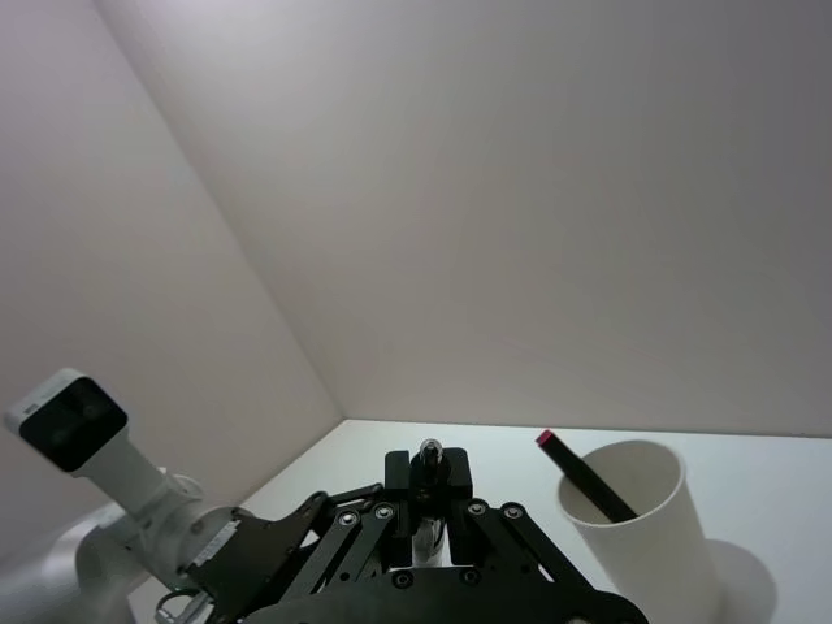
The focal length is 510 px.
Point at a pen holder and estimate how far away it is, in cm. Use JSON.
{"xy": [654, 555], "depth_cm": 31.1}
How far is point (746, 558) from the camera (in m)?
0.374
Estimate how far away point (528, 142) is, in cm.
48.9
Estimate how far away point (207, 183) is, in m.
0.926
